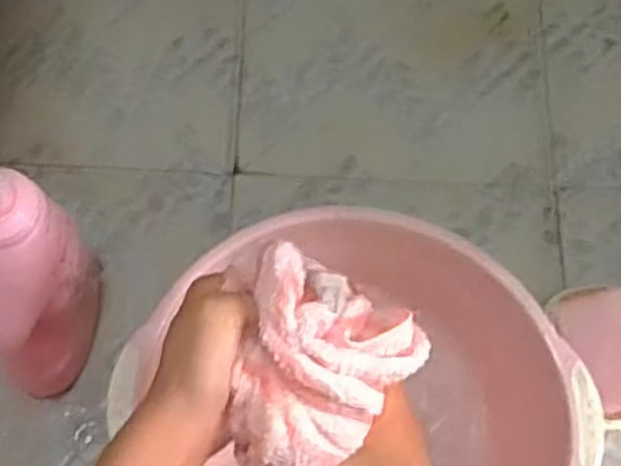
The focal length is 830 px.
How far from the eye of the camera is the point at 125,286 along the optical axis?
2.389ft

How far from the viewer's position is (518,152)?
0.82 metres

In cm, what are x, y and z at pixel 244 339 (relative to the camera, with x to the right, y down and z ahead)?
(-3.3, 5.3, 41.1)

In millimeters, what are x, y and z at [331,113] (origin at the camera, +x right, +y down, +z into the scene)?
(19, -117, 819)

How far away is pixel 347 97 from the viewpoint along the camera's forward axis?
0.83m

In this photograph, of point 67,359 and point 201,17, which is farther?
point 201,17

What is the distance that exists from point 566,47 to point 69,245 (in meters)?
0.54

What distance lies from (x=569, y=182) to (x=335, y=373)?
1.589ft

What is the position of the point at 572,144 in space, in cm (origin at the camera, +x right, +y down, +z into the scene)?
(25.2, -8.6, 83.1)

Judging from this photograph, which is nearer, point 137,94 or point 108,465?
point 108,465

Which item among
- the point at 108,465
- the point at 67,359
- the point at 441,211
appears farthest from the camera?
the point at 441,211

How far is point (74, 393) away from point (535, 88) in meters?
0.53

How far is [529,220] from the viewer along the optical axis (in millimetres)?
791

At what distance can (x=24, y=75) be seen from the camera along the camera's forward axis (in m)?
0.81

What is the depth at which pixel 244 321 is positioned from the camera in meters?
0.41

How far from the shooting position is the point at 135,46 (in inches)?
32.94

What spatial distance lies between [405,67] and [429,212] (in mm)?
160

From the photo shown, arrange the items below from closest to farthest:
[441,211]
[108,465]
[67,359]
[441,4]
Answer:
1. [108,465]
2. [67,359]
3. [441,211]
4. [441,4]

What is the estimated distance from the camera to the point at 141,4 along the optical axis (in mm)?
861

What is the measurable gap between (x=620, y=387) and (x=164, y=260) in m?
0.39

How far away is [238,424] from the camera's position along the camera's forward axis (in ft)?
1.36

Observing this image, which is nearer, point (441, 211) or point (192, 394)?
point (192, 394)

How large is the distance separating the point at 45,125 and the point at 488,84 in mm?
440
